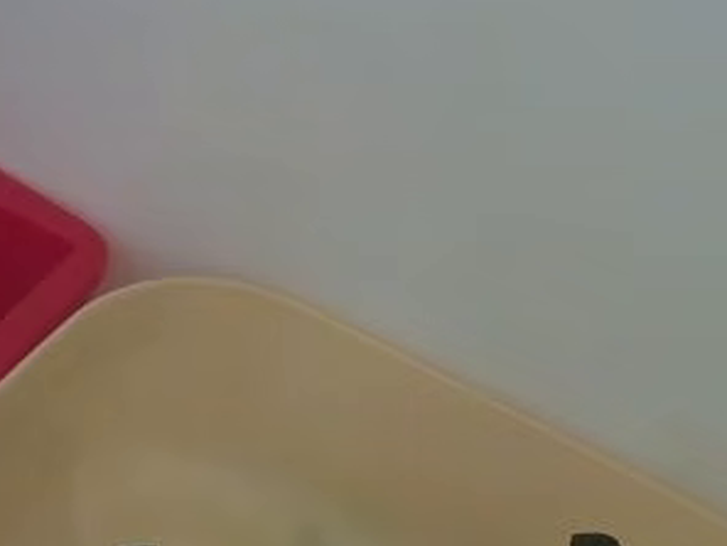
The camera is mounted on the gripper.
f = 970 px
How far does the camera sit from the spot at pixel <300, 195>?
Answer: Around 26.1 centimetres
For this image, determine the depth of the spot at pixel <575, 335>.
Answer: Around 26.1 centimetres
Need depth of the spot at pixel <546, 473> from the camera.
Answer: Around 26.4 centimetres
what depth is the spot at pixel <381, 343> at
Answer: Around 27.0 centimetres
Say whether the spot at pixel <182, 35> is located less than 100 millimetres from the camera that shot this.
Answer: Nope
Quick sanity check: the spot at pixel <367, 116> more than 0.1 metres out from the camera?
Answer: Yep
